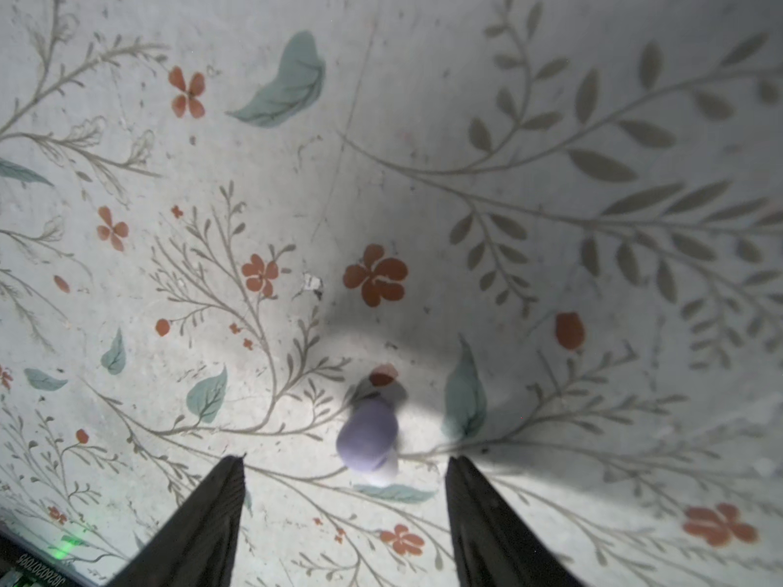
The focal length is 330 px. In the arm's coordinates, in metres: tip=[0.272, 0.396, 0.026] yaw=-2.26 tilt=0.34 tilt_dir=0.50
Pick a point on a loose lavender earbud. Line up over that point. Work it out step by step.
Loose lavender earbud: pixel (366, 439)
Spot straight below the gripper: (356, 458)
Offset right in the image ~ 0.002 m
Offset up in the image ~ 0.007 m
Image right, in the arm's axes = (cos(yaw), sin(yaw)) = (cos(-2.26), sin(-2.26)) = (-0.636, -0.772)
Image up, in the arm's axes = (-sin(yaw), cos(yaw)) = (0.772, -0.636)
Move = offset right * image right + offset up * image up = 0.002 * (-0.636, -0.772) + 0.007 * (0.772, -0.636) = (0.004, -0.006) m
Goal = tip + move = (0.272, 0.396) + (0.004, -0.006) = (0.276, 0.390) m
Distance to move = sqrt(0.004**2 + (-0.006)**2) = 0.007 m
Lined up before the move (within 0.02 m)? 0.007 < 0.02, so yes
